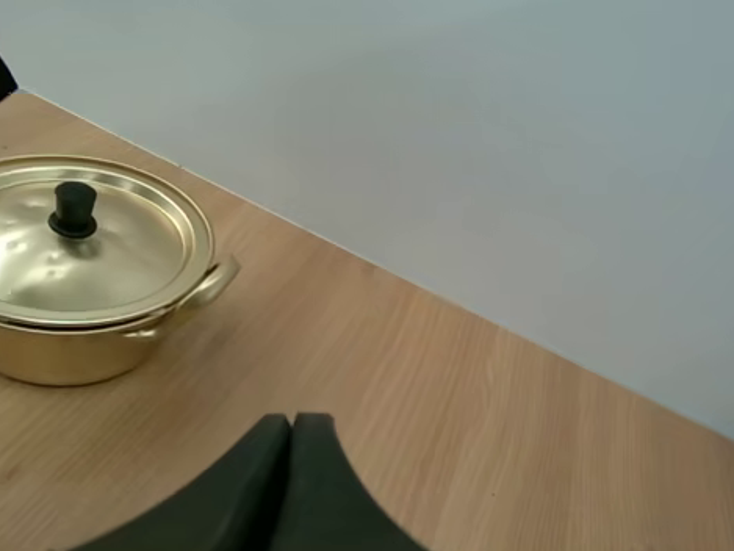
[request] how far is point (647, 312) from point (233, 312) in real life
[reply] About 336 millimeters.
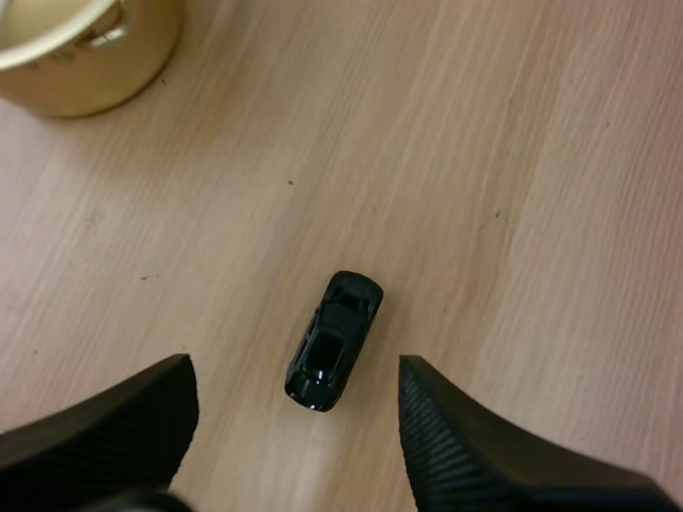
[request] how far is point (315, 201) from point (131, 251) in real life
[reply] About 106 millimeters.
